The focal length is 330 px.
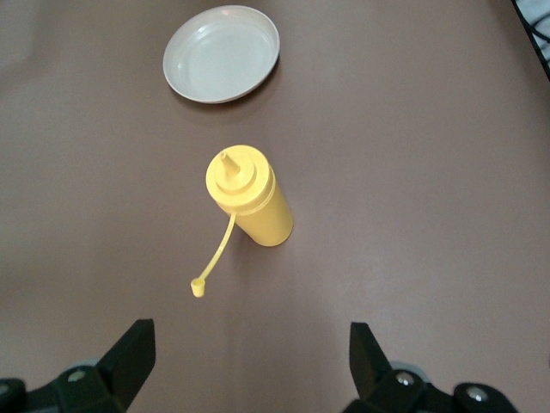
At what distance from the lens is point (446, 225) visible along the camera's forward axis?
1.360ft

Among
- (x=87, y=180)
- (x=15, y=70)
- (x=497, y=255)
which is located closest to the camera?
(x=497, y=255)

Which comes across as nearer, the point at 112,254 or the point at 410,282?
the point at 410,282

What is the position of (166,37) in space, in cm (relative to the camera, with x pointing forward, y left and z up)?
(60.9, 20.5, 31.5)

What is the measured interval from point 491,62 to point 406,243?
0.31 metres

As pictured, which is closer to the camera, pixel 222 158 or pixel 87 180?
pixel 222 158

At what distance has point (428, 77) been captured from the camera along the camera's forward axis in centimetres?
49.0

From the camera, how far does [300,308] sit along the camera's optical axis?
411mm

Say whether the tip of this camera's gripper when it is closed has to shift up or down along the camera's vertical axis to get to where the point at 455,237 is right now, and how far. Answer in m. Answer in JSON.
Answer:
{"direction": "up", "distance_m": 0.024}

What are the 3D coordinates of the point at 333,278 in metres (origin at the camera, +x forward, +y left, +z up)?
(0.416, -0.071, -0.088)

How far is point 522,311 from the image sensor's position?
37.0cm

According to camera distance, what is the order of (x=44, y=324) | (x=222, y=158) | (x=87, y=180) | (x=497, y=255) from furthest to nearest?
(x=87, y=180) > (x=44, y=324) > (x=497, y=255) > (x=222, y=158)

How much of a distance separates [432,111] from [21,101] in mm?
717

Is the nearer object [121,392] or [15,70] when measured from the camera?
[121,392]

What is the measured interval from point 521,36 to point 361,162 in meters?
0.31

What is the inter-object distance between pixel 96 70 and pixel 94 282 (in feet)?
1.30

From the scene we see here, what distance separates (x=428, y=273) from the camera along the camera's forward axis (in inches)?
15.74

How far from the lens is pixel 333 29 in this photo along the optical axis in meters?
0.55

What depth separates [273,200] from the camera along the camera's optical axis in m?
0.33

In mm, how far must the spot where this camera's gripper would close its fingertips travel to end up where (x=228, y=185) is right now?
156

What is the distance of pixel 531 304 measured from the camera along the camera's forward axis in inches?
14.60

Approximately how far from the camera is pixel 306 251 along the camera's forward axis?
433 millimetres

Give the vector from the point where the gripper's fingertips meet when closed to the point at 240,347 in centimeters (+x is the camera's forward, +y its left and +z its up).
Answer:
(24.4, 3.5, -11.1)

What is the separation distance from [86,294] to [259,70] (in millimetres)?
427

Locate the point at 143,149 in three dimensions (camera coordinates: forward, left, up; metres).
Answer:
(0.532, 0.214, 0.094)

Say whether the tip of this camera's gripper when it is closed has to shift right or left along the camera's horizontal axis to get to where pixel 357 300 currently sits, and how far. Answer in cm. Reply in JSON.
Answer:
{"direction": "right", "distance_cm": 10.9}

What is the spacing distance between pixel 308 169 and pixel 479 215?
22.6 centimetres
